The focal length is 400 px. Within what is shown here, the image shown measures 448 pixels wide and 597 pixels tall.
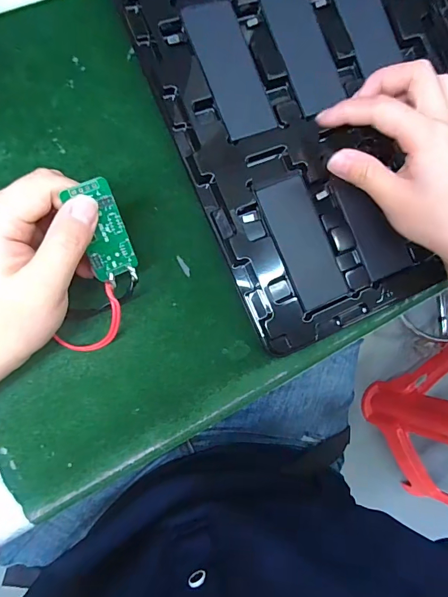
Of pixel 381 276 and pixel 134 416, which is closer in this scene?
pixel 134 416

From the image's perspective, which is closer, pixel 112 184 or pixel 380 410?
pixel 112 184

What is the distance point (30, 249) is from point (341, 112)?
20.1cm

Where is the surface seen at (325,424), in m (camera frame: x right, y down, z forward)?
(0.135, 0.169, 0.505)

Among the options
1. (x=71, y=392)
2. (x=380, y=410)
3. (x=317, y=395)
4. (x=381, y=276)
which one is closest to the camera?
(x=71, y=392)

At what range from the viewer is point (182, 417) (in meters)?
0.27

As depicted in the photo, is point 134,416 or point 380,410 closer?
point 134,416

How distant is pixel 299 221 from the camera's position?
0.28 meters

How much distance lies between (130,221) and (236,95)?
11.4 centimetres

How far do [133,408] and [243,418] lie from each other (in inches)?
10.35

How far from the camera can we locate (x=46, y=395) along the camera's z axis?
0.26 m

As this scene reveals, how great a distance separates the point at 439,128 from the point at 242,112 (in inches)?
5.07

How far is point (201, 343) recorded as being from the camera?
0.28m

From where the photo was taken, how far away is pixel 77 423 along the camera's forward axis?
26.0 cm

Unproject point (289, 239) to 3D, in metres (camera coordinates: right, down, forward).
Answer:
(0.047, -0.040, 0.283)

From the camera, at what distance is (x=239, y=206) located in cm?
27.9

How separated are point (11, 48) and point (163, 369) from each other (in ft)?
0.75

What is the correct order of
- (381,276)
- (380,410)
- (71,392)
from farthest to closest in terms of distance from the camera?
(380,410), (381,276), (71,392)

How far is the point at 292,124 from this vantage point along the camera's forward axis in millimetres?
291

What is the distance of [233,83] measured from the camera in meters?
0.29

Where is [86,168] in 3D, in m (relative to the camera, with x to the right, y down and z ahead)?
(-0.091, -0.085, 0.279)

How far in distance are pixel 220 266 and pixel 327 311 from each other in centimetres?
8.3

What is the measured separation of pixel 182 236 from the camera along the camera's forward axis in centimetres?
28.4
